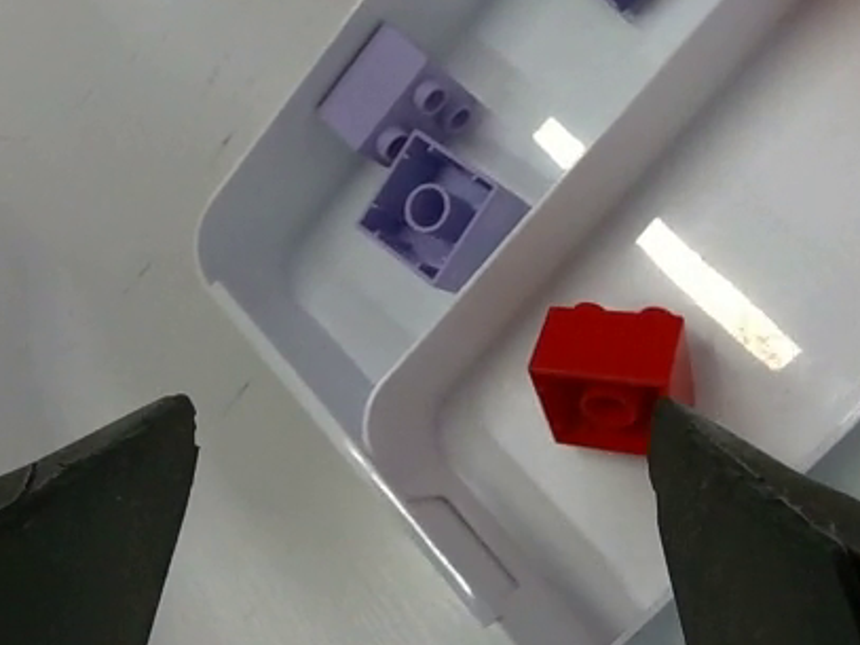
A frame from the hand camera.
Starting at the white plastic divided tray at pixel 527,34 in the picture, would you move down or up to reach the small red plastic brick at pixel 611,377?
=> Down
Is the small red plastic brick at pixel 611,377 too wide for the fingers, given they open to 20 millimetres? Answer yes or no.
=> Yes
